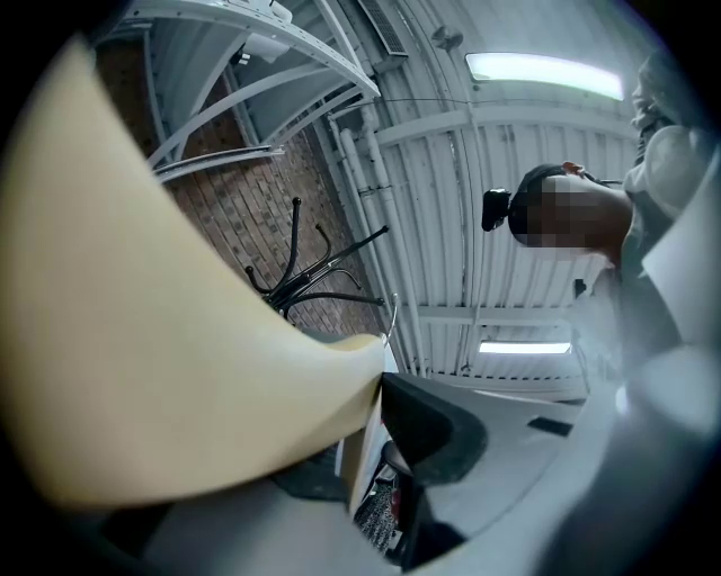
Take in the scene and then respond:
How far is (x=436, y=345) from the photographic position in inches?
99.95

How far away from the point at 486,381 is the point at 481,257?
256.0 cm

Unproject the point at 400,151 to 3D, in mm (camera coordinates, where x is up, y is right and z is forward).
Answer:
(1206, 336, 1207)

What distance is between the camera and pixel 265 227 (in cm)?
79.3

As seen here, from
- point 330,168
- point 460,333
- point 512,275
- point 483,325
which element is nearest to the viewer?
point 330,168

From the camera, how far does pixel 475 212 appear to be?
4.111 feet

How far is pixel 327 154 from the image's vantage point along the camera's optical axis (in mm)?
1169

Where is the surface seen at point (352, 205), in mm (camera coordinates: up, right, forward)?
(746, -83, 1391)

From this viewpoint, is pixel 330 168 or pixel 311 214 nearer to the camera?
pixel 311 214

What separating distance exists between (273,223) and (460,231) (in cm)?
155.1

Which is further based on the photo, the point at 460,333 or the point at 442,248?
the point at 460,333

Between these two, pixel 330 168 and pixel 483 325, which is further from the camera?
pixel 483 325

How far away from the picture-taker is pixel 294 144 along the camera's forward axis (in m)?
0.888

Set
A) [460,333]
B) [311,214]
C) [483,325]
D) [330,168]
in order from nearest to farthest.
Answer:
[311,214] → [330,168] → [483,325] → [460,333]

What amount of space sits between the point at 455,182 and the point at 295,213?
145.8 cm

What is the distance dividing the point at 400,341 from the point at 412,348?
244 mm

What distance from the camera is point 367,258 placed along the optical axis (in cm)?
164.2

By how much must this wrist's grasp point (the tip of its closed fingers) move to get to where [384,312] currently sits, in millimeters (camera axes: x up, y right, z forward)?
(-220, 280, 1977)

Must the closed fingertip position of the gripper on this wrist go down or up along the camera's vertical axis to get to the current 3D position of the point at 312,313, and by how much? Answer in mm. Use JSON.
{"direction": "down", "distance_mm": 100}

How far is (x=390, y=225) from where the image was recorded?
4.286 feet

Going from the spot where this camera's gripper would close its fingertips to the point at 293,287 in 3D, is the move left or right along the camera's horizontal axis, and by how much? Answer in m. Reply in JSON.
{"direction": "left", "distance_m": 0.137}

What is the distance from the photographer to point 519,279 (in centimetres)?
139.6

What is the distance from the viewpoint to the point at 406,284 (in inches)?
63.63

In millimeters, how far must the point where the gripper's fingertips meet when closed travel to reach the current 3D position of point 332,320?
1201

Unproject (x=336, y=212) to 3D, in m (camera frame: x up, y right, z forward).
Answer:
(0.638, -0.205, 1.298)

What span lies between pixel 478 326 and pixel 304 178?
246.8 cm

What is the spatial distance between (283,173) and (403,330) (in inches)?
77.28
